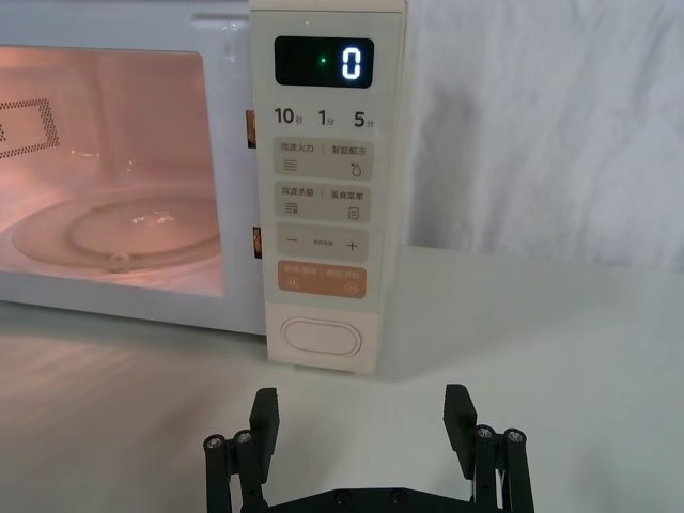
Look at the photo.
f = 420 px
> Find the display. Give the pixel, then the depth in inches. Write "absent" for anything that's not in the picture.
<326, 63>, 8.7 inches
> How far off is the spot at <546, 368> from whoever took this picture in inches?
roughly 13.4 inches
